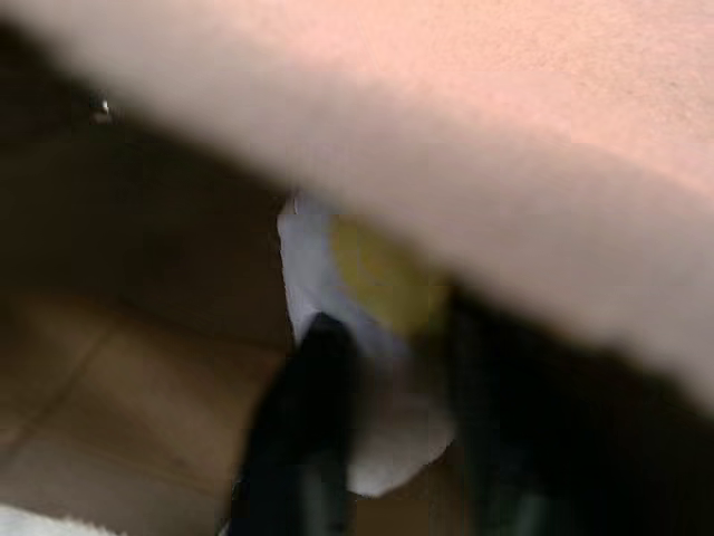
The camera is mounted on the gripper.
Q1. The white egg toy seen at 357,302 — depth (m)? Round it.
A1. Around 0.09 metres

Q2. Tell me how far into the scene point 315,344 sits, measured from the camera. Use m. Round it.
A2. Around 0.08 metres

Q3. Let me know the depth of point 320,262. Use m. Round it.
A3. Around 0.09 metres

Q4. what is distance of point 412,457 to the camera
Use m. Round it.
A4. Around 0.09 metres

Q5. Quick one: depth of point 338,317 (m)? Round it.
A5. Around 0.09 metres

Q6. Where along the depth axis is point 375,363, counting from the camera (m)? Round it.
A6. Around 0.09 metres

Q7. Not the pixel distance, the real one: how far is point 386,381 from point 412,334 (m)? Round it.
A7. Around 0.01 metres

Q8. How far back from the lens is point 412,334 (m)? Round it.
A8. Around 0.08 metres

